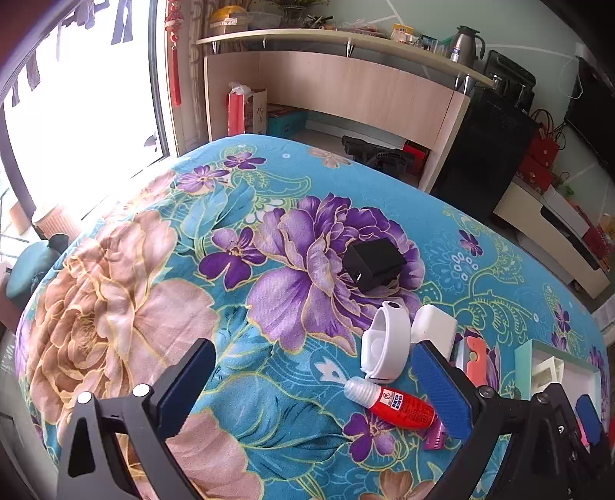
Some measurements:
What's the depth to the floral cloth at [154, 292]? Roughly 184 millimetres.
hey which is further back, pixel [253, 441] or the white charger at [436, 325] The white charger at [436, 325].
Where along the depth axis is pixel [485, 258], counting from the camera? Roughly 266 millimetres.
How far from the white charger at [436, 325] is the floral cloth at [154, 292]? Roughly 256 millimetres.
